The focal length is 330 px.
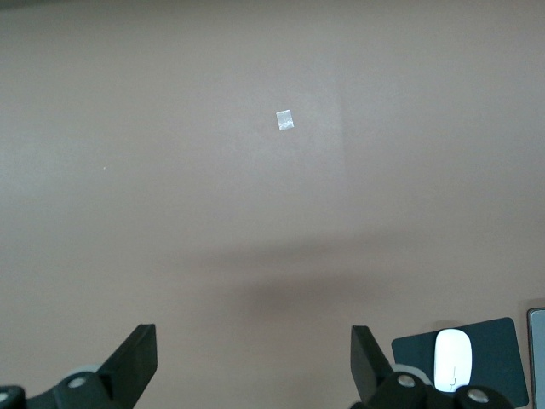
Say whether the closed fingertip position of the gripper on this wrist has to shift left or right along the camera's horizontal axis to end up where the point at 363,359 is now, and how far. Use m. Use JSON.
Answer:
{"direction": "right", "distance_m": 0.044}

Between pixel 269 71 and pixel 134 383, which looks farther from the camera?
pixel 269 71

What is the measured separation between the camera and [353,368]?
144 mm

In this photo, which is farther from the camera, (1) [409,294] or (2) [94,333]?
(2) [94,333]

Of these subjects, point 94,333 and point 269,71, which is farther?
point 94,333

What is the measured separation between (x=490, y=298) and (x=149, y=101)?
2.181 feet

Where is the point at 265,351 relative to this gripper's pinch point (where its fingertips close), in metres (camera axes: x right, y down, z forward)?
(-0.007, 0.195, 0.426)

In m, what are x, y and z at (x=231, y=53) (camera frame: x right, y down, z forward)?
(-0.072, -0.254, 0.540)

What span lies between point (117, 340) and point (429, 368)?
0.56 metres

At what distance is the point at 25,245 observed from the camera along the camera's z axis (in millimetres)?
605

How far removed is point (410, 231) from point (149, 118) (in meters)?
0.48

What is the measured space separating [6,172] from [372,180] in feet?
2.13

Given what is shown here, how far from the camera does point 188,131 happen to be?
55.9 cm

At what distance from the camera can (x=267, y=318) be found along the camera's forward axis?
22.98 inches

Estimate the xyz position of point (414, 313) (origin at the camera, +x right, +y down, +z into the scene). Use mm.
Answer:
(238, 179, 562)

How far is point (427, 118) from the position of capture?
528 millimetres

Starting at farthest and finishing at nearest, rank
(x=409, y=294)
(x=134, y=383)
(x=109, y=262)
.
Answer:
(x=109, y=262), (x=409, y=294), (x=134, y=383)

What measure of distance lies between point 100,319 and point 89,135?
0.33 meters

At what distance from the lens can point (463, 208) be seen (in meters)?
0.54

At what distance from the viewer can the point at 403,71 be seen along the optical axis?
523 millimetres

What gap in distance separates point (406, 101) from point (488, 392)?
0.51 m

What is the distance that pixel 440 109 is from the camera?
1.722 ft

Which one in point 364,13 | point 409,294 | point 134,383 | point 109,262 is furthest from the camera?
point 109,262

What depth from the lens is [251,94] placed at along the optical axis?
0.54 m

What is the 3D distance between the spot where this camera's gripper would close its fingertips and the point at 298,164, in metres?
0.41

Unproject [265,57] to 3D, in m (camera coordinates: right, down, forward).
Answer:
(-0.016, -0.246, 0.536)

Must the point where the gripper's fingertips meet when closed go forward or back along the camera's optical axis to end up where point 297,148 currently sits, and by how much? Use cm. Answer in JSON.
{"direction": "forward", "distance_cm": 38.5}
